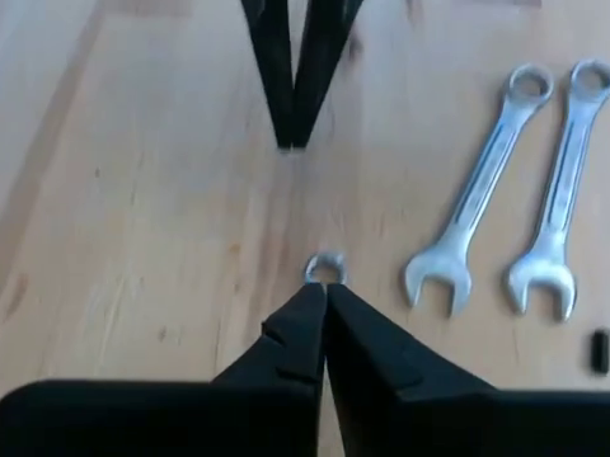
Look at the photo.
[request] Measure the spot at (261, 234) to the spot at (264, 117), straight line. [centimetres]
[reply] roughly 5.6 centimetres
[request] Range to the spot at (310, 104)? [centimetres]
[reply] roughly 12.1 centimetres
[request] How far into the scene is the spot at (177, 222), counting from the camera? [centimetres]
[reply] roughly 16.1 centimetres
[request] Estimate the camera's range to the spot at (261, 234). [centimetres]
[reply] roughly 16.1 centimetres
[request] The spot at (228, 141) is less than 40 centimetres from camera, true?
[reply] yes
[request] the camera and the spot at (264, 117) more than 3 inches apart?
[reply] yes
